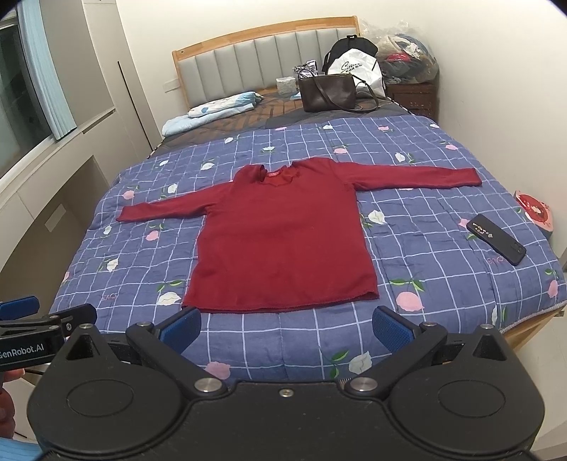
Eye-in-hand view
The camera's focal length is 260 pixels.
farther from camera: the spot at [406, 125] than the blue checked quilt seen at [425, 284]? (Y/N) Y.
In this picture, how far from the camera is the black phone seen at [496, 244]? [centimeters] About 46.2 cm.
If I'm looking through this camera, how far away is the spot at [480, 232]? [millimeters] About 496 mm.
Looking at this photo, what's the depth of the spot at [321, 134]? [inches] About 37.9 in.
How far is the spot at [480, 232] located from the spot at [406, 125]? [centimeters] About 63.2 cm.
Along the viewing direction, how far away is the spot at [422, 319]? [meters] About 0.405 m.
